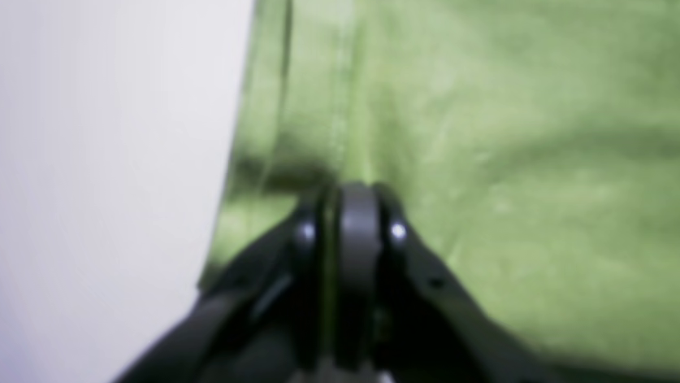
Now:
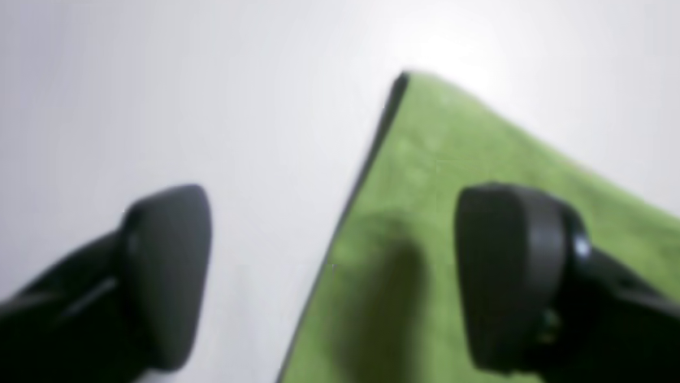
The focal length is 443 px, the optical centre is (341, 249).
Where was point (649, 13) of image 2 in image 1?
out of view
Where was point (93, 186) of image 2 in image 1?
out of view
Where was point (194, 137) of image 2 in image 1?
out of view
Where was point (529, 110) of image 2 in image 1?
out of view
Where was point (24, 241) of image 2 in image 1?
out of view
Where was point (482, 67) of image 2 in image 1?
out of view
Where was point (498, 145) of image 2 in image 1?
out of view
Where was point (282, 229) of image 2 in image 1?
out of view
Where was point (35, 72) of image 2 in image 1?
out of view
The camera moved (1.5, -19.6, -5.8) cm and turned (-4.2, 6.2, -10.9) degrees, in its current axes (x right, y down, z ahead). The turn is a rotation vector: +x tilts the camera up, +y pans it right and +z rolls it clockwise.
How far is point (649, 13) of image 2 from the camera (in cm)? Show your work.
Match in image 1: out of view, so can't triangulate
Depth ≈ 14.8 cm
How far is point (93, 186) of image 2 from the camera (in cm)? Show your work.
Match in image 1: out of view, so can't triangulate
Depth ≈ 14.1 cm
